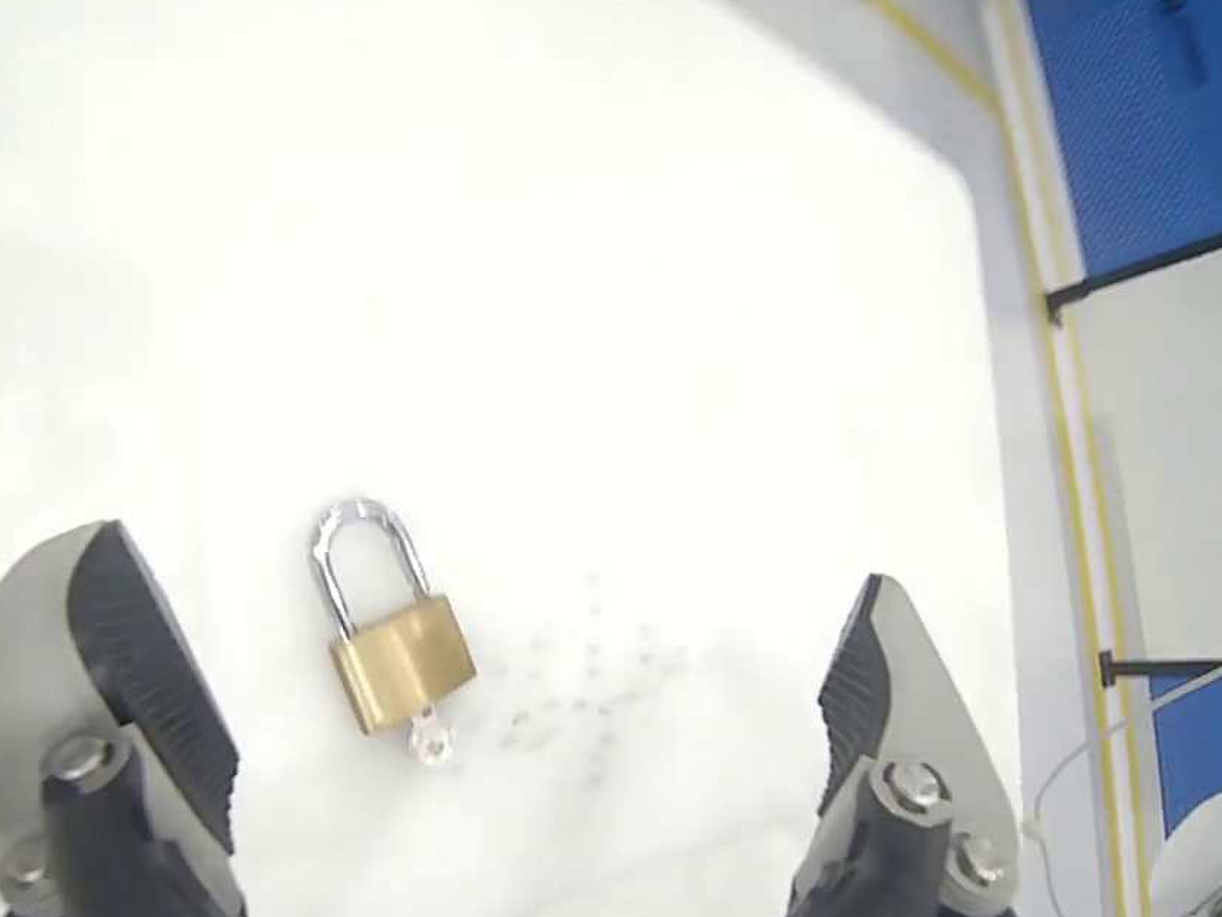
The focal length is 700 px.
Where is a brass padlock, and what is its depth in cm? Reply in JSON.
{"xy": [408, 662], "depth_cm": 23.7}
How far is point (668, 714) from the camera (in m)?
0.33
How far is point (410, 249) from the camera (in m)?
0.27
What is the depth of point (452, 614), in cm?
25.3
